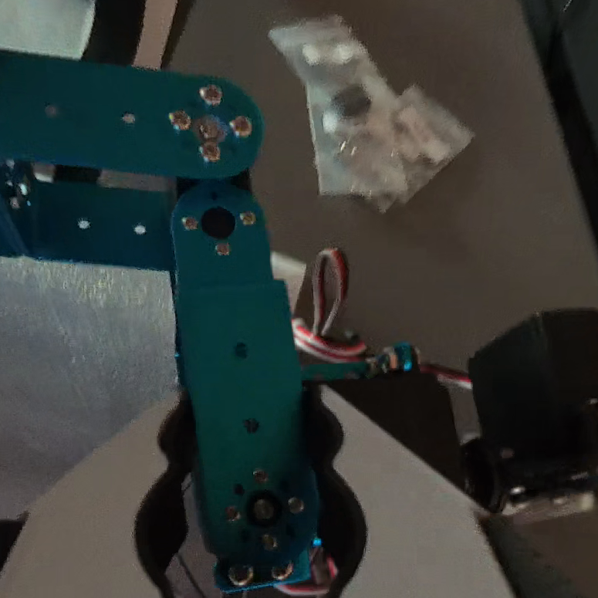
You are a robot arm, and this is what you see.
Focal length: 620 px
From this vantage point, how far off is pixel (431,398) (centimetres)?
Around 16.3 cm
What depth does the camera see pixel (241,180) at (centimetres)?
Around 16.5 cm
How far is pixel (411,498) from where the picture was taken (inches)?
Around 3.7 in
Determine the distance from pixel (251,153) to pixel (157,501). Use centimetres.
Around 9.3 cm
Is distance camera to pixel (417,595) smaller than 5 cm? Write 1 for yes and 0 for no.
0
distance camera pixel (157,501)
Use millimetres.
Around 93 mm
